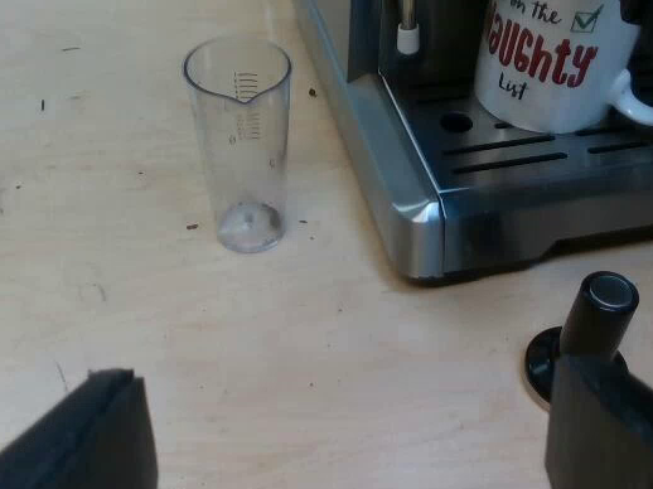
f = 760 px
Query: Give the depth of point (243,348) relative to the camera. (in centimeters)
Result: approx. 39.0 cm
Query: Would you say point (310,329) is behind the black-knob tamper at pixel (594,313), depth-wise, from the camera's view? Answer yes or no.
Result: yes
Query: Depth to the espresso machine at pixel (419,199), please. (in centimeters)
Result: approx. 39.1 cm
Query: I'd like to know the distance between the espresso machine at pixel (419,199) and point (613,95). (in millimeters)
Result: approx. 121 mm
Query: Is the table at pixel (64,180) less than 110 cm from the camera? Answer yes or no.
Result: yes
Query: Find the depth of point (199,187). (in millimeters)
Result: approx. 472 mm
